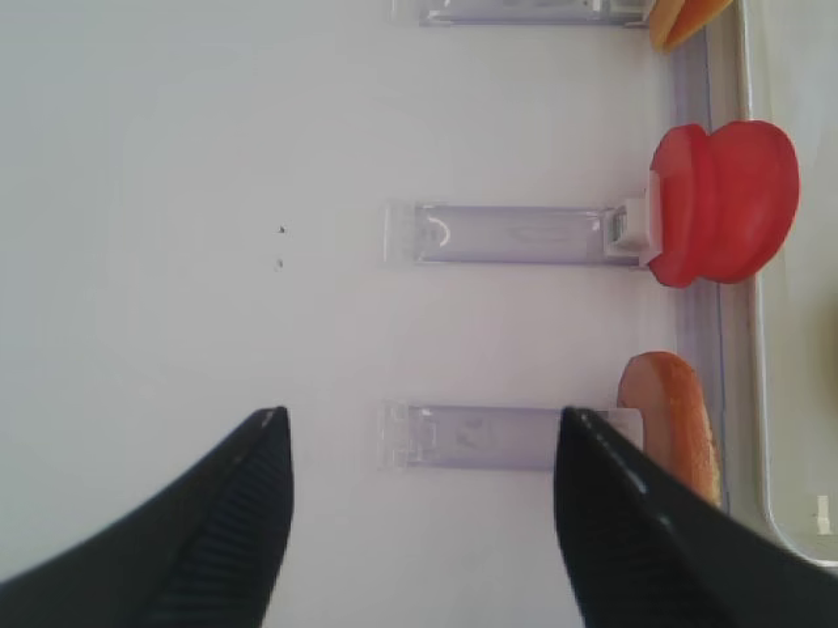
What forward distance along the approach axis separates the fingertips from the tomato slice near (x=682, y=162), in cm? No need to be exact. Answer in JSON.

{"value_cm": 20}

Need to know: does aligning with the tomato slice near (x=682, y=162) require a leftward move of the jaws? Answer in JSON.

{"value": false}

